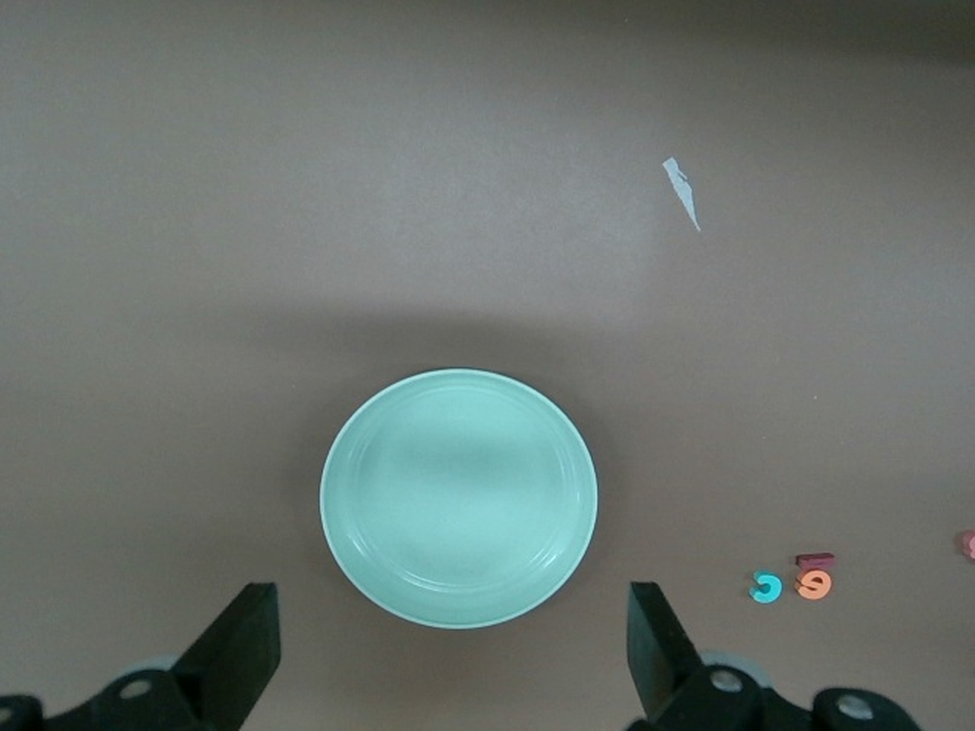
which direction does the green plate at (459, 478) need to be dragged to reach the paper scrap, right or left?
right
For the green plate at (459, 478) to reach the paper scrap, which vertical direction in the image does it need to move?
up
